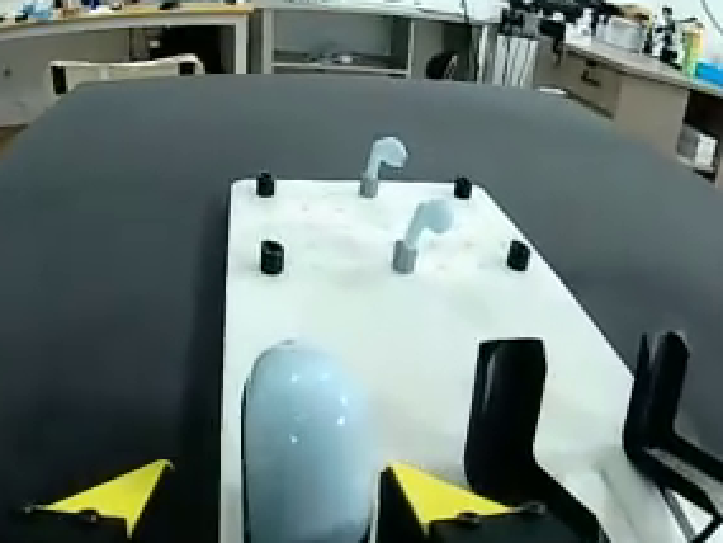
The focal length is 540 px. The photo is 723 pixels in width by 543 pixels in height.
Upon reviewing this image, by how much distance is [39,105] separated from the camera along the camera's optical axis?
2449 mm

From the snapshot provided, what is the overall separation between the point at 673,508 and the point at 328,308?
152 millimetres

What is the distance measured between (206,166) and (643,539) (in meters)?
0.33

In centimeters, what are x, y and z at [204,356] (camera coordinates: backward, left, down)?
(-19.2, 5.8, 3.2)

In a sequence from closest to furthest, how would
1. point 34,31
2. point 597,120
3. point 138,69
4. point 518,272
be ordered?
1. point 518,272
2. point 597,120
3. point 138,69
4. point 34,31

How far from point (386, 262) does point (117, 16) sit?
2.06 meters

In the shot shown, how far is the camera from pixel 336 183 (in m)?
0.32

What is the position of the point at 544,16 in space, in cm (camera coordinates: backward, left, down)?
(-195.5, -79.4, -103.9)

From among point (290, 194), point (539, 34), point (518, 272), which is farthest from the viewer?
point (539, 34)

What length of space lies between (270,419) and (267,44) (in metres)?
2.49

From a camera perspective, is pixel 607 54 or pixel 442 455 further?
pixel 607 54

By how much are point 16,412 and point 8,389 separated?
13 millimetres

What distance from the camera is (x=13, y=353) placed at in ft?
0.57

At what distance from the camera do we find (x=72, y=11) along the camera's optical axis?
6.001ft

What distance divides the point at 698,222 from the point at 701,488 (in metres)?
0.32

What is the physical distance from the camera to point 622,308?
252mm

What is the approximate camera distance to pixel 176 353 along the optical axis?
0.19 meters

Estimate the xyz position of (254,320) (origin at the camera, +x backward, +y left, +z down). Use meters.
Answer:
(-0.203, 0.041, 0.019)

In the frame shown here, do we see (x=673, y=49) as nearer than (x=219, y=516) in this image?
No

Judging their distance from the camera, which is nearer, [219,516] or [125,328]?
[219,516]

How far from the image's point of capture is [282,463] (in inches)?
3.42

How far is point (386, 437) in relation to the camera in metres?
0.16

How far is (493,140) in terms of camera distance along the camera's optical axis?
1.533 feet
